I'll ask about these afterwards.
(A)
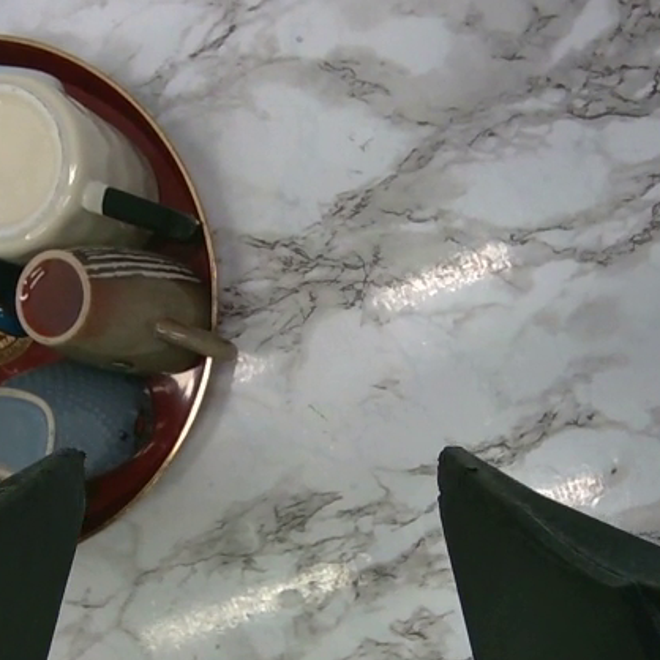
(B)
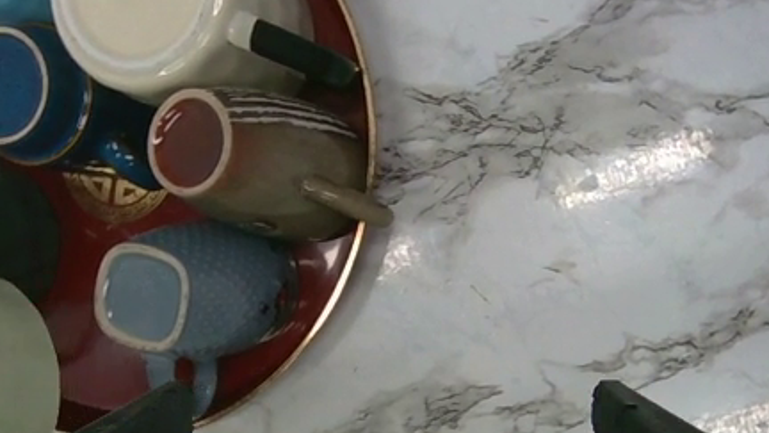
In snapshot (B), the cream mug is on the left.
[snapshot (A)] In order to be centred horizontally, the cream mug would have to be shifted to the right.
